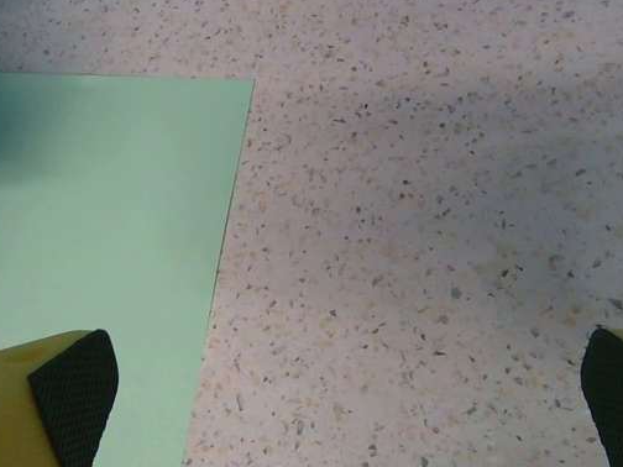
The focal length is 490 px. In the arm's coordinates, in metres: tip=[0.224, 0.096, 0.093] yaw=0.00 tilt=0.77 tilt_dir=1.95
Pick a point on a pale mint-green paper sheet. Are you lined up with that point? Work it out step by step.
Pale mint-green paper sheet: at (87, 183)
Spot straight below the gripper: (427, 327)
Offset right in the image ≈ -0.166 m
Offset up in the image ≈ 0.065 m
Image right, in the arm's axes = (cos(yaw), sin(yaw)) = (cos(0.00), sin(0.00)) = (1.000, 0.000)
Image up, in the arm's axes = (-sin(yaw), cos(yaw)) = (0.000, 1.000)
Move = offset right × image right + offset up × image up = -0.166 × (1.000, 0.000) + 0.065 × (0.000, 1.000) = (-0.166, 0.065) m
Target = tip + move = (0.224, 0.096) + (-0.166, 0.065) = (0.058, 0.161) m
Length of the move = √((-0.166)² + 0.065²) = 0.178 m
Lined up (within 0.02 m)? 0.178 ≥ 0.02, so no
